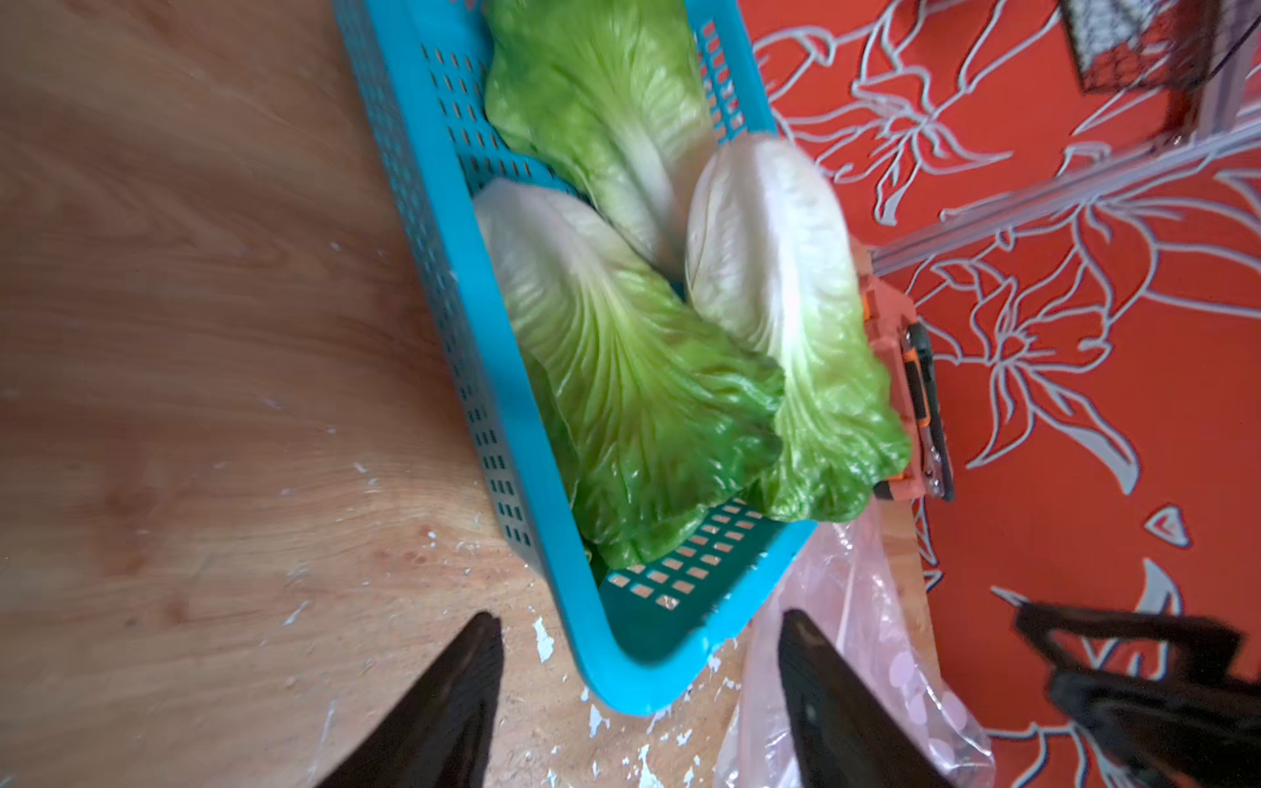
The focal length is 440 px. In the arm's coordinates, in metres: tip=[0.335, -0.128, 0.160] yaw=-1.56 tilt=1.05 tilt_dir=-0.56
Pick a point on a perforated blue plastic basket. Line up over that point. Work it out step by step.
Perforated blue plastic basket: pixel (645, 628)
Spot straight below the gripper: (415, 593)
Gap right in the image ~ 0.052 m
Gap up in the image ~ -0.009 m
Image right, in the arm's axes = (cos(yaw), sin(yaw)) = (cos(-1.56), sin(-1.56)) = (0.011, -1.000)
Image up, in the arm's axes = (-sin(yaw), cos(yaw)) = (1.000, 0.011)
Move = gap right * image right + gap up * image up = 0.052 * (0.011, -1.000) + (-0.009) * (1.000, 0.011) = (-0.008, -0.052) m
Goal = tip + move = (0.335, -0.128) + (-0.008, -0.052) = (0.327, -0.180) m
Length of the move = sqrt((-0.008)**2 + (-0.052)**2) = 0.053 m
Already lined up (within 0.02 m)? 0.053 >= 0.02, so no
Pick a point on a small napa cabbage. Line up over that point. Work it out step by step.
Small napa cabbage: pixel (597, 102)
Spot straight below the gripper: (415, 593)
Gap right in the image ~ 0.037 m
Gap up in the image ~ 0.240 m
Image right, in the arm's axes = (cos(yaw), sin(yaw)) = (cos(-1.56), sin(-1.56)) = (0.011, -1.000)
Image up, in the arm's axes = (-sin(yaw), cos(yaw)) = (1.000, 0.011)
Move = gap right * image right + gap up * image up = 0.037 * (0.011, -1.000) + 0.240 * (1.000, 0.011) = (0.240, -0.034) m
Goal = tip + move = (0.335, -0.128) + (0.240, -0.034) = (0.575, -0.162) m
Length of the move = sqrt(0.240**2 + (-0.034)**2) = 0.242 m
Already lined up (within 0.02 m)? 0.242 >= 0.02, so no
